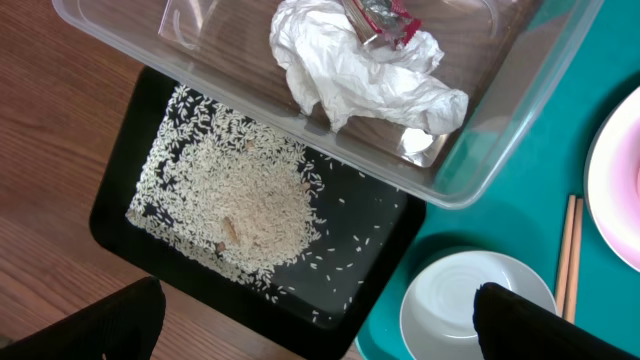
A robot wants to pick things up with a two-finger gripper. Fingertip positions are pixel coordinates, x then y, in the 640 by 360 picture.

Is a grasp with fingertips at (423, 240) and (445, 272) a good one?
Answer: Yes

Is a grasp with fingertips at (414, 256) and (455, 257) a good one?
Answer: No

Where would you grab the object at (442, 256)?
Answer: [[425, 244], [441, 271]]

